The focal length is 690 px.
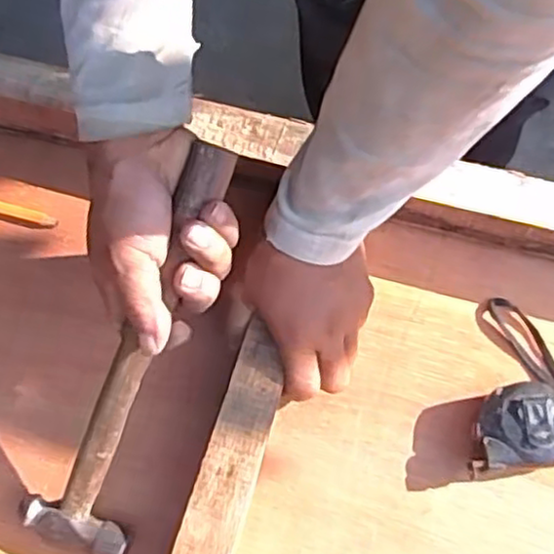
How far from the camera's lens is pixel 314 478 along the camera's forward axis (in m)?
0.51

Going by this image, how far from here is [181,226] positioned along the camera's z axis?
0.41 meters

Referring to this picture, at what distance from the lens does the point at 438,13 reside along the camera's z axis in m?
0.30

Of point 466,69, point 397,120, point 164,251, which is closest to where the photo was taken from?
point 466,69

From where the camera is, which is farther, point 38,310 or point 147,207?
point 38,310

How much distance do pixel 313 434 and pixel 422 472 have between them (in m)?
0.08

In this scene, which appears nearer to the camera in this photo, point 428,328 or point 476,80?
point 476,80

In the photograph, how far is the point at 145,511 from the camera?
0.50 metres

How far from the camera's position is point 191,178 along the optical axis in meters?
0.41

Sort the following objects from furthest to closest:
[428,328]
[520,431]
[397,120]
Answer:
[428,328], [520,431], [397,120]

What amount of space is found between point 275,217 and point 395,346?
0.512ft

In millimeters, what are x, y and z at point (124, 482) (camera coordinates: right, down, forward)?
(-110, 147, 502)

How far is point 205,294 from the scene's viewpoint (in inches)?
16.54

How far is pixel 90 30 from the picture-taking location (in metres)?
0.38

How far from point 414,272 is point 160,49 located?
0.28 m

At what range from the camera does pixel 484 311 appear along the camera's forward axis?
55.6 cm

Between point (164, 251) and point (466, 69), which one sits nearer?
point (466, 69)

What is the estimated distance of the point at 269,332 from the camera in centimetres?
48.7

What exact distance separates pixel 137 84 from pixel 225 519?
0.905 feet

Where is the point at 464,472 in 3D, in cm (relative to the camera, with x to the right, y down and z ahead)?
(13.3, 13.9, 50.9)

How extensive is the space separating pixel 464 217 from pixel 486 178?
33mm

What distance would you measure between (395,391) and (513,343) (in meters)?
0.10

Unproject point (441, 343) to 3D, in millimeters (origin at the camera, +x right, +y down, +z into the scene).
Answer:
(127, 51, 548)
